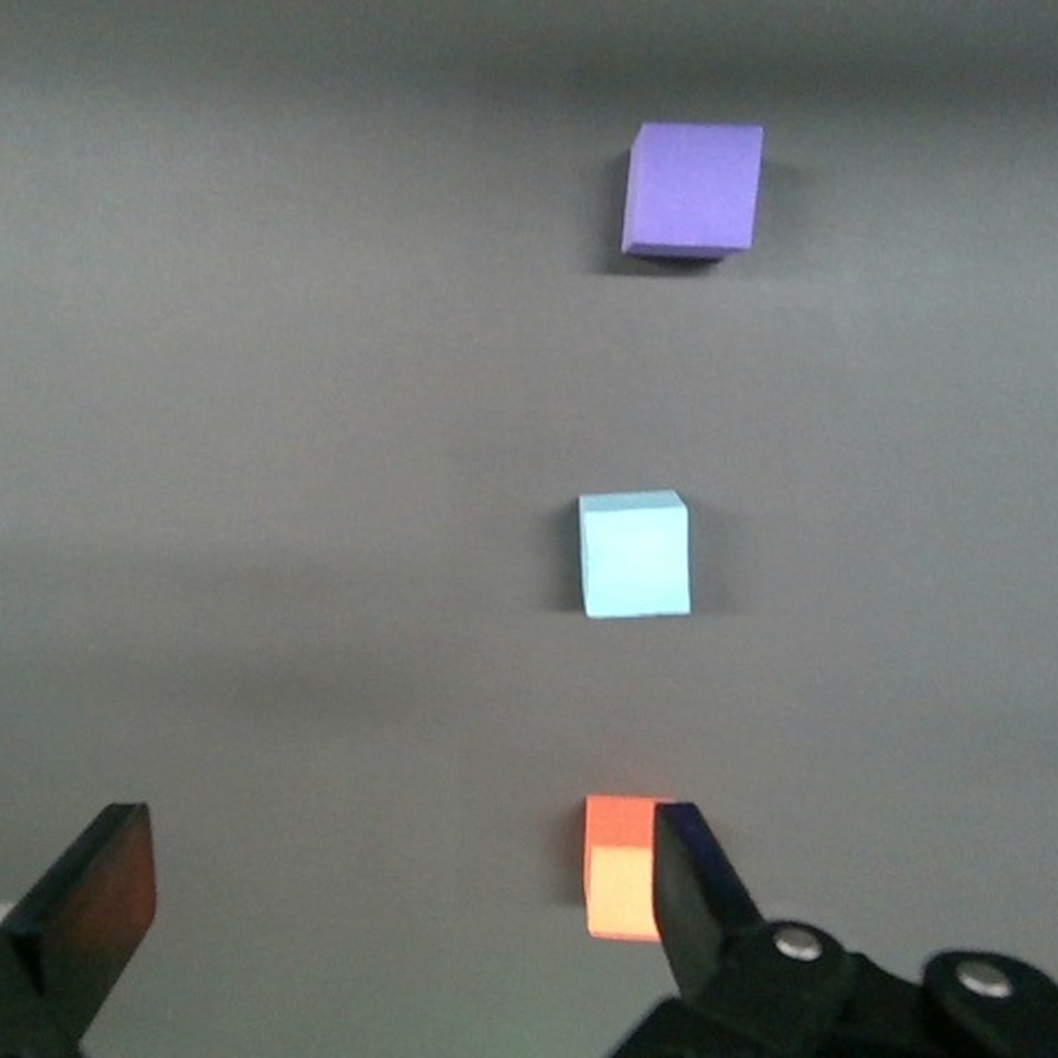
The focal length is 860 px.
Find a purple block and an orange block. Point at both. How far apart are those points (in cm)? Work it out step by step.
Purple block: pixel (693, 175), depth ≈ 44.3 cm
Orange block: pixel (616, 821), depth ≈ 55.3 cm
Gap across the image ≈ 37.4 cm
Depth gap = 55.3 - 44.3 = 11.0 cm
Straight-line distance = √(gap across the image² + depth gap²) = √(37.4² + 11.0²) = 39.0 cm
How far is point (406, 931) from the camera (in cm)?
61.8
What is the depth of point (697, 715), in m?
0.561
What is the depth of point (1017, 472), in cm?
50.8
